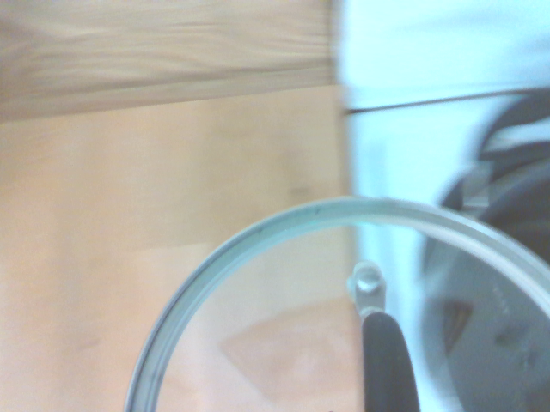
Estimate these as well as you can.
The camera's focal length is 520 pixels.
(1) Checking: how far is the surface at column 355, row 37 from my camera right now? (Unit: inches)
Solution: 15.0
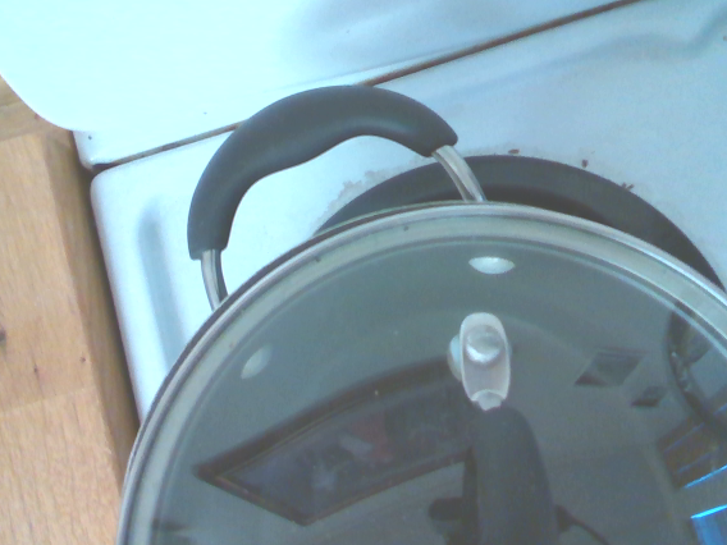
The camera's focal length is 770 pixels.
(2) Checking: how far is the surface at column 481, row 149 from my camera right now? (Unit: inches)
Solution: 12.7
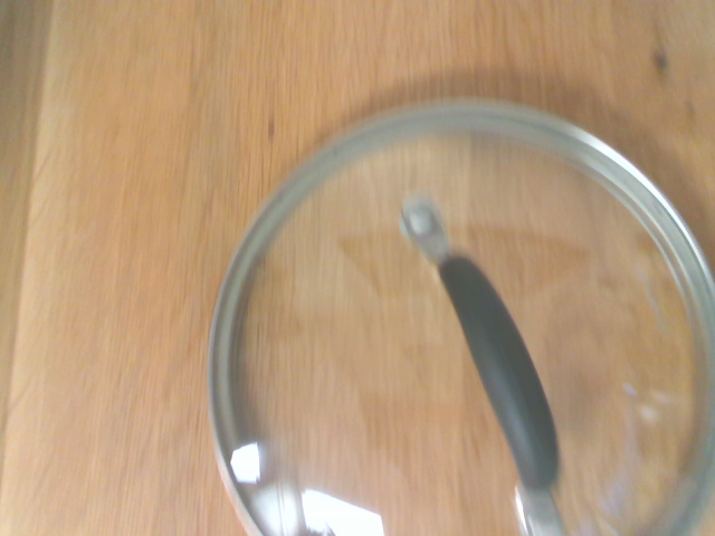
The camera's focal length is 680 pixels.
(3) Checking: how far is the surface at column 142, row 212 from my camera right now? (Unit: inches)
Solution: 9.2
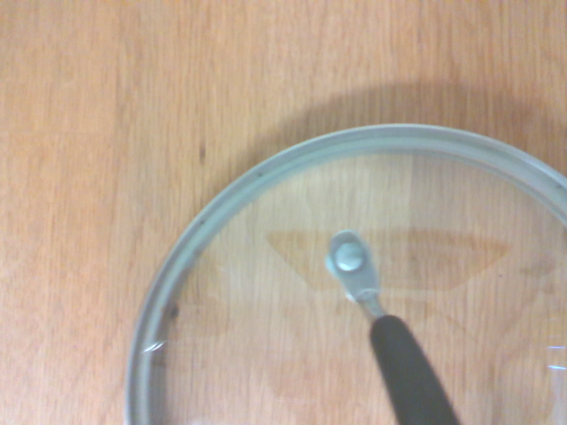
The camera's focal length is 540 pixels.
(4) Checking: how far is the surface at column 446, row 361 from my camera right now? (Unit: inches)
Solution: 7.0
